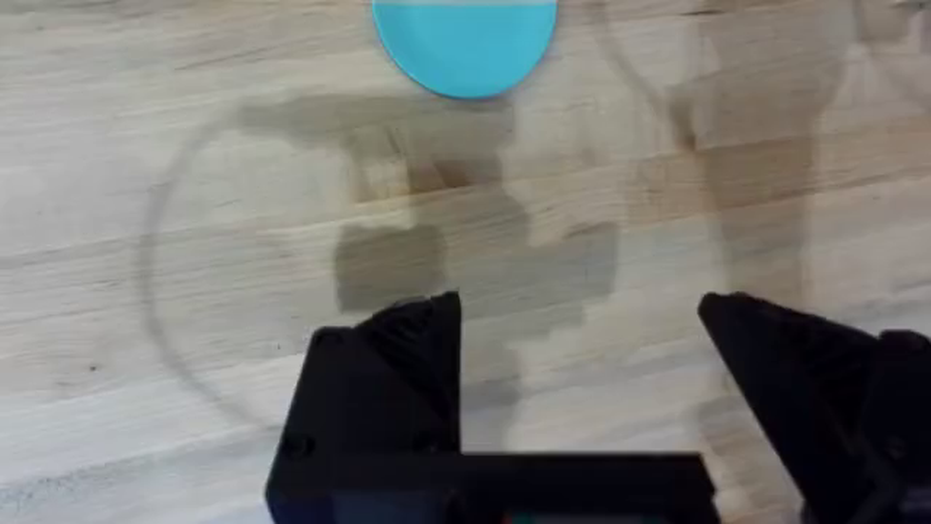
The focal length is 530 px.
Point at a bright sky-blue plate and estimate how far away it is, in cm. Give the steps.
Position in the image: (466, 45)
Opposite edges: (384, 49), (546, 49)
Apparent size = 546 − 384 = 162 px
True size ≈ 10.1 cm
Distance = focal length × true size ÷ apparent size = 530 × 10.1 ÷ 162 = 33.0 cm
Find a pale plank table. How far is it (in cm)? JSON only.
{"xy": [147, 146], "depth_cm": 31.2}
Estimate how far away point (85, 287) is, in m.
0.319
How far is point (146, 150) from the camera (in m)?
0.312
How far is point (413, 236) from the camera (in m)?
0.349
